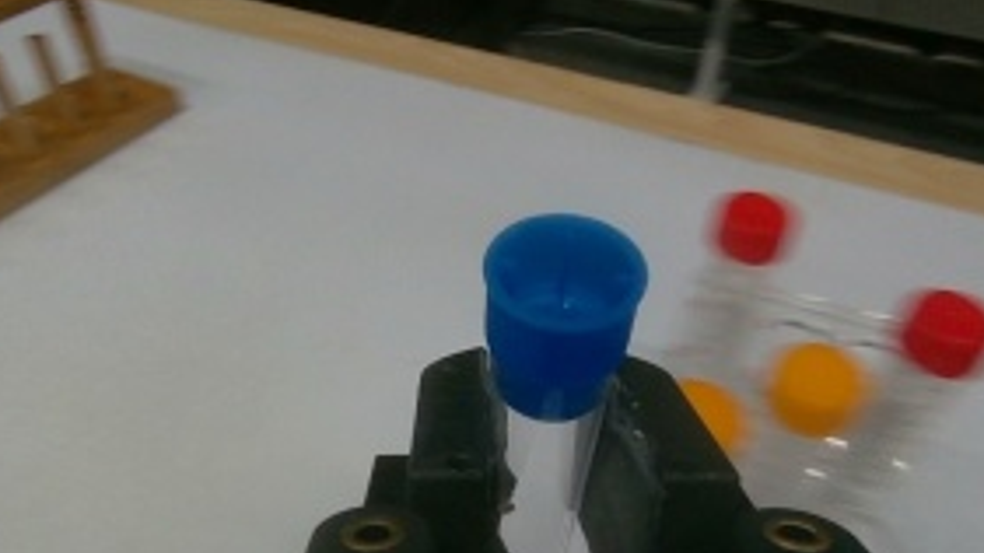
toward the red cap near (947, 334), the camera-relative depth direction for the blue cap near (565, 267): farther
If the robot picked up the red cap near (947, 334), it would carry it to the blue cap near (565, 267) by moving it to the left in the frame.
